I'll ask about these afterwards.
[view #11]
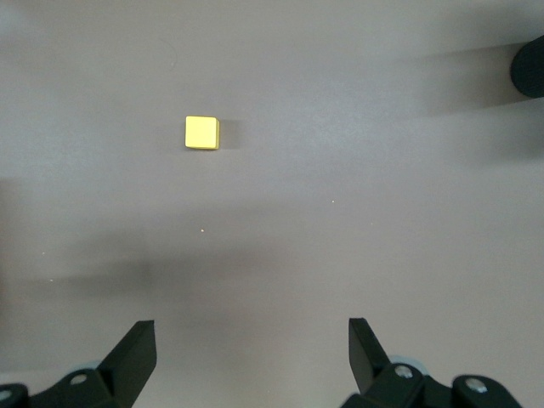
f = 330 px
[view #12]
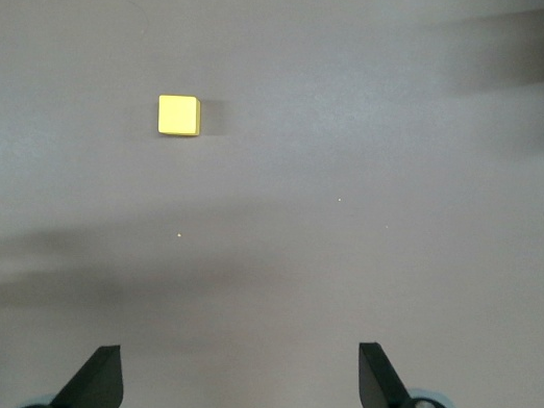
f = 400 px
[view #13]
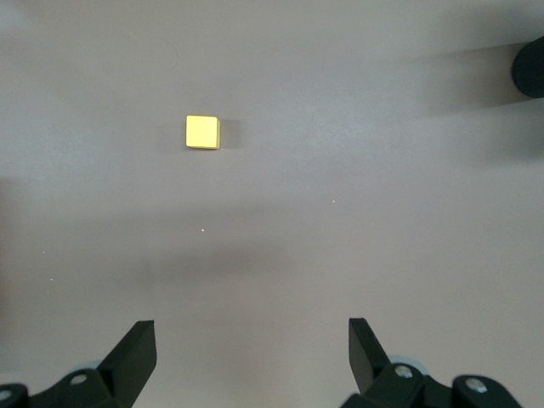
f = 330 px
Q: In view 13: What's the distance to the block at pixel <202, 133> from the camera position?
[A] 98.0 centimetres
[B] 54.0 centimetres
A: B
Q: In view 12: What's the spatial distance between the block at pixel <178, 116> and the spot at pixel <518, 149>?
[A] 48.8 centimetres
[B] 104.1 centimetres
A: A
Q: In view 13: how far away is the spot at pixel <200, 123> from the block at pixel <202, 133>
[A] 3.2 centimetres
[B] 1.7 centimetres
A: B
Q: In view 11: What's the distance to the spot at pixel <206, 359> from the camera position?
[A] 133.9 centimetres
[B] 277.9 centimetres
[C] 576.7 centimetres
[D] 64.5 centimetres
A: D
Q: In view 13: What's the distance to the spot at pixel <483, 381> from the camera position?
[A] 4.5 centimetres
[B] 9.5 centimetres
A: B
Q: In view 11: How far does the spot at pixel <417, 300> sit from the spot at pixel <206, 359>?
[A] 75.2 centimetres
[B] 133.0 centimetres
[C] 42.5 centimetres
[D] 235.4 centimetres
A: C
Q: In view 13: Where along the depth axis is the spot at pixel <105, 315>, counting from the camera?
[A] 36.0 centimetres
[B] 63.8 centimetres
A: B
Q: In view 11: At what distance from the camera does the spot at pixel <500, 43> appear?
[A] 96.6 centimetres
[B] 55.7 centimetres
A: B
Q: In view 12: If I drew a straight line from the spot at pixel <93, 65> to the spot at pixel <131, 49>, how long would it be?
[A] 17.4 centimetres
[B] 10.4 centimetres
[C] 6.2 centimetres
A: C
